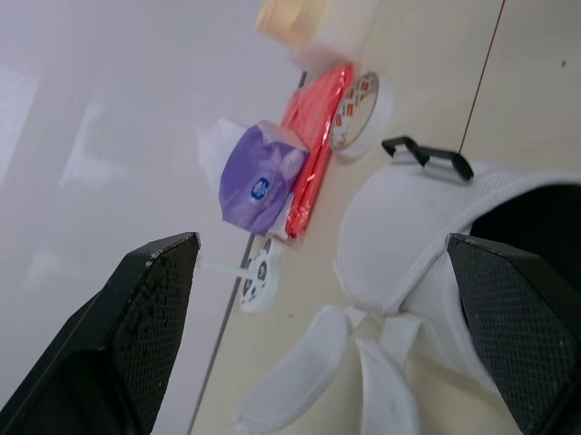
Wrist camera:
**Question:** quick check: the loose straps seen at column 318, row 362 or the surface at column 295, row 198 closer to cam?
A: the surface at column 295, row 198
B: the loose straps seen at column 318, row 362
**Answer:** B

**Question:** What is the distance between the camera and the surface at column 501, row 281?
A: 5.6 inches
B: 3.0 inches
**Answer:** B

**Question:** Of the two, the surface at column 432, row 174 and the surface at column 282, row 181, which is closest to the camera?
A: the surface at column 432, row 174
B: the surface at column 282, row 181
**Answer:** A

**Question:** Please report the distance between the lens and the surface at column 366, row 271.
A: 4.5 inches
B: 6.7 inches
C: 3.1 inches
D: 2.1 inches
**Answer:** B

